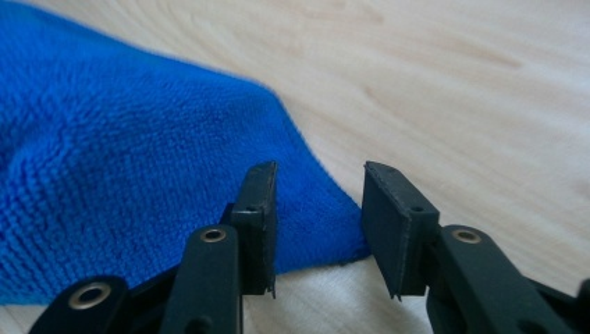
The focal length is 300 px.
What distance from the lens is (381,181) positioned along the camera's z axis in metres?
0.084

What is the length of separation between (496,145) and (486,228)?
3.8 centimetres

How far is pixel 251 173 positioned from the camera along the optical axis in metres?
0.090

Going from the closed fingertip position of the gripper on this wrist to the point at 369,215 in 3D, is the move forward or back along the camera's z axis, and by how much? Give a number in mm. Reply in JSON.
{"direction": "back", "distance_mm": 22}

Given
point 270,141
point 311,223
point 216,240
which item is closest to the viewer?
point 216,240

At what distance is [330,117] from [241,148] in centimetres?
4.5

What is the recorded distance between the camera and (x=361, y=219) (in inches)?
3.79

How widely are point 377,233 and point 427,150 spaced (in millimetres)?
59

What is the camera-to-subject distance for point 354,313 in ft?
0.328

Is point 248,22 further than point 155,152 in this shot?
Yes

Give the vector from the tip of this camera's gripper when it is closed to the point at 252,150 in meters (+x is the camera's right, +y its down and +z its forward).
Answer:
(-0.025, -0.013, 0.007)

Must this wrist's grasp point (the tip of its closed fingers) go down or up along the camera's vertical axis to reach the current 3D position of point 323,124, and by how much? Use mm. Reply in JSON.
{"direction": "up", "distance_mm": 26}

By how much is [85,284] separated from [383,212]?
6.7 cm

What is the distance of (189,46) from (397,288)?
0.162 meters

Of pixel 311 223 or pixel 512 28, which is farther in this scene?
pixel 512 28

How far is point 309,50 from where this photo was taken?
0.161 meters

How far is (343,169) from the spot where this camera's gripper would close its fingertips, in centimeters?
1.9

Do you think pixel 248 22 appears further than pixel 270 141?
Yes

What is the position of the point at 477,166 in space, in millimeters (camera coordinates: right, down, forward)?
(74, 0, 122)

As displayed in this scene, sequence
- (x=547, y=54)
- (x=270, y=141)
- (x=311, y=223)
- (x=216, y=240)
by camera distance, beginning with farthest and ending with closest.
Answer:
1. (x=547, y=54)
2. (x=270, y=141)
3. (x=311, y=223)
4. (x=216, y=240)

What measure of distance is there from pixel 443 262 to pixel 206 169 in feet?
0.277

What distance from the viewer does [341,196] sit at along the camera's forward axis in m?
0.100

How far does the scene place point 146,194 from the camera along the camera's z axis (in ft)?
0.343

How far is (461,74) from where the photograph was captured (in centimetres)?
14.5

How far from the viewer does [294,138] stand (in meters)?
0.121

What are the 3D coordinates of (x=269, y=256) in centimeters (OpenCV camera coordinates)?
(-0.6, 2.2, 7.5)

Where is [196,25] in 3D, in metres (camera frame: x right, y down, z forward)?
(-0.058, -0.084, 0.179)
